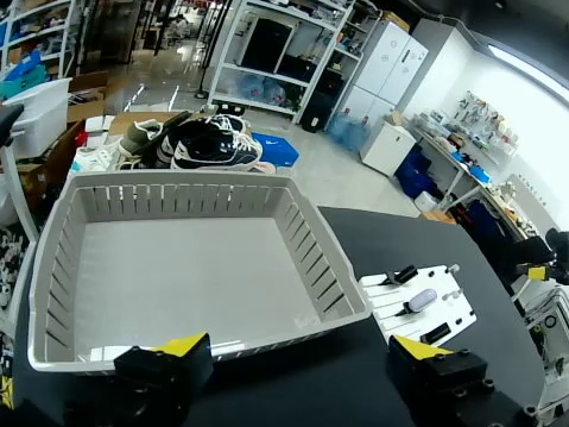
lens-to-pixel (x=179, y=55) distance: 140 inches.
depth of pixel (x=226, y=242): 14 inches.
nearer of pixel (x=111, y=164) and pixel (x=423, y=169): Pixel (x=111, y=164).
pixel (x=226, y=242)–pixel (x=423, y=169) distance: 133 inches.
